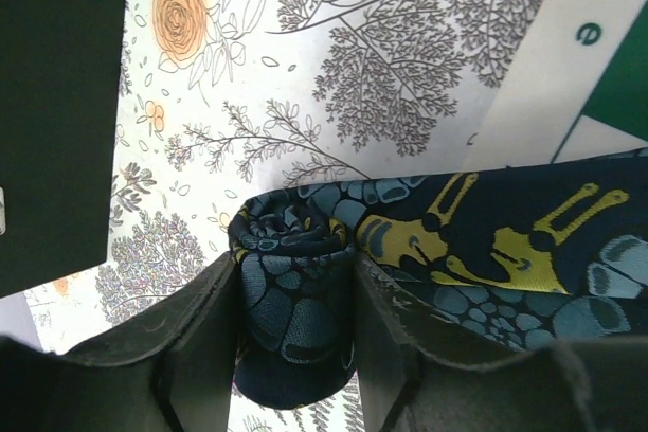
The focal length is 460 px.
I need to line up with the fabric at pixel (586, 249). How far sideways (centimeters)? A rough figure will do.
Right 7cm
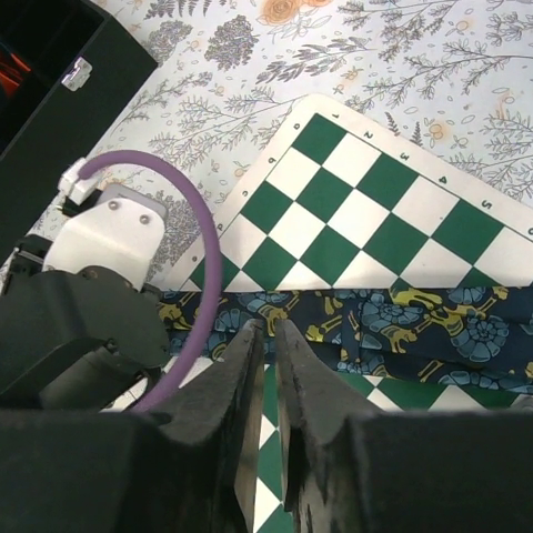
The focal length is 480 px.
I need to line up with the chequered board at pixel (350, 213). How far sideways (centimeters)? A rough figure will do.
Right 6cm
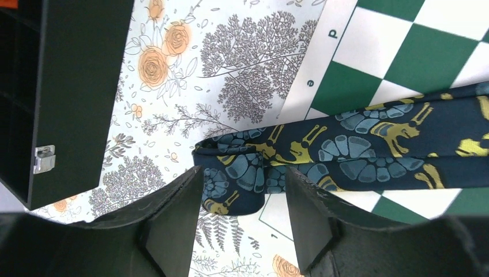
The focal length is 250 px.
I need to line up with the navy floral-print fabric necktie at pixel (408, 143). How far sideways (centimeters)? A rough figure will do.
Right 11cm
